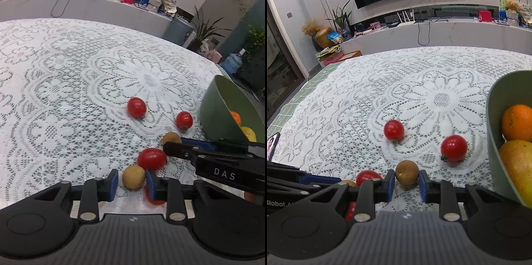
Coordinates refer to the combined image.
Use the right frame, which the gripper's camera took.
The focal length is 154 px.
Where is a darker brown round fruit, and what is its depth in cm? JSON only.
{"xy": [406, 172], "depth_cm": 14.4}
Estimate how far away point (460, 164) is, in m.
0.170
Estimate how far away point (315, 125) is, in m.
0.300
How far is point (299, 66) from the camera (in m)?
1.912
